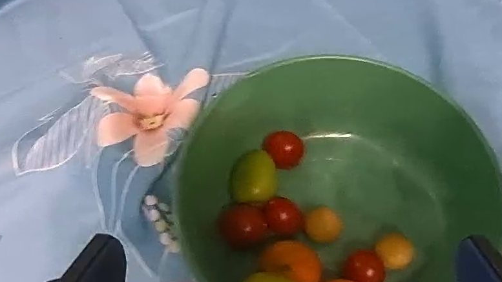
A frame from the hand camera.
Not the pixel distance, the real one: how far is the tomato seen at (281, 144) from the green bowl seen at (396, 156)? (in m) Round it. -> 0.09 meters
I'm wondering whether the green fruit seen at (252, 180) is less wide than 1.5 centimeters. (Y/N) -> N
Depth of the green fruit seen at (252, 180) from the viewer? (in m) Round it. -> 0.27 meters
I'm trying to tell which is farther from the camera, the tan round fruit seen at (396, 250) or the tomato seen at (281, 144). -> the tomato
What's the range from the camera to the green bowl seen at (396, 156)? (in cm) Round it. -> 31 centimeters
